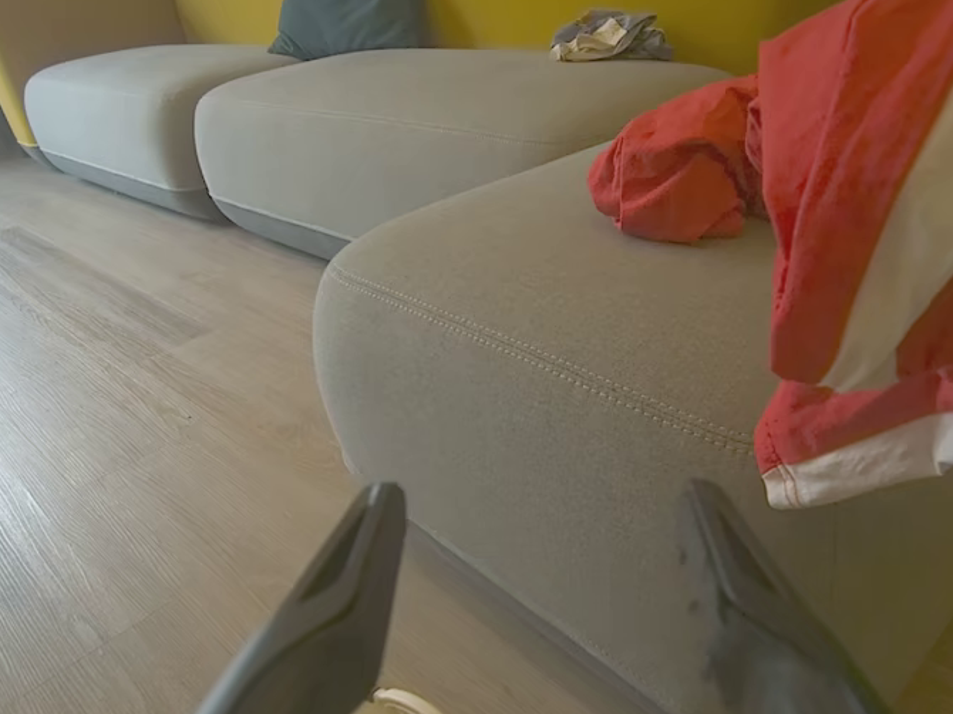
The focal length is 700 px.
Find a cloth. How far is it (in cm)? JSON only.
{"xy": [606, 36], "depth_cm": 118.2}
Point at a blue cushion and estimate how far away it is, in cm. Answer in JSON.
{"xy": [354, 7], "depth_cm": 158.5}
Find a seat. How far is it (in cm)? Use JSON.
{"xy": [114, 100], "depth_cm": 167.7}
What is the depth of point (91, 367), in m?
1.201
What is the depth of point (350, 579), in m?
0.083
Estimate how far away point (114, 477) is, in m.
0.939
